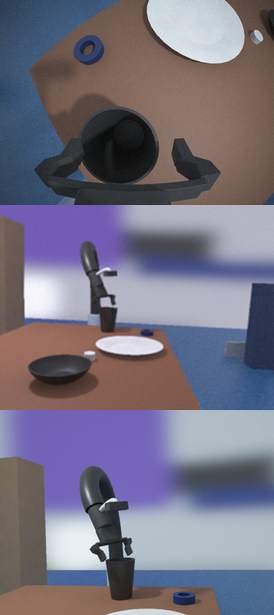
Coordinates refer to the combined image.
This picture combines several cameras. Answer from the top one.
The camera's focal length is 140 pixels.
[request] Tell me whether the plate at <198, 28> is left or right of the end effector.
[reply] Right
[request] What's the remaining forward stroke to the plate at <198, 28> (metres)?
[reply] 0.196 metres
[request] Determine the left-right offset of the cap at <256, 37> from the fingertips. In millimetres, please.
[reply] 295 millimetres to the right
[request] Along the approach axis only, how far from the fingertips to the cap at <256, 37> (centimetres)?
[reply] 17.3 centimetres
